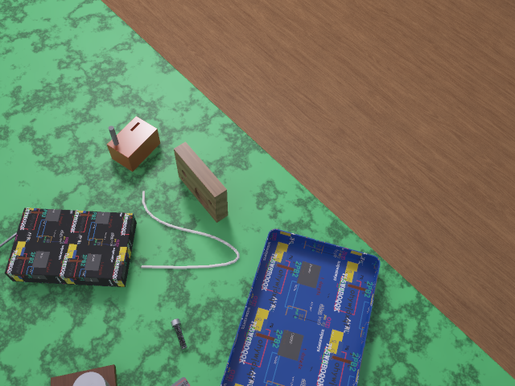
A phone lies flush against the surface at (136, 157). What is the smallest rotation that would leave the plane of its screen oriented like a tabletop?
Approximately 89°
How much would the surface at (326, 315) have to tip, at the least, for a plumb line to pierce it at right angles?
Approximately 0°
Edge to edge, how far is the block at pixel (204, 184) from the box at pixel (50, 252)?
Approximately 9 cm
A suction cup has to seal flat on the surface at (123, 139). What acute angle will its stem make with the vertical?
Approximately 0°
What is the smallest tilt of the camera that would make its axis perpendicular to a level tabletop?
Approximately 31°
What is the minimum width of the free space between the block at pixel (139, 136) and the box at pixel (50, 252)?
Approximately 9 cm
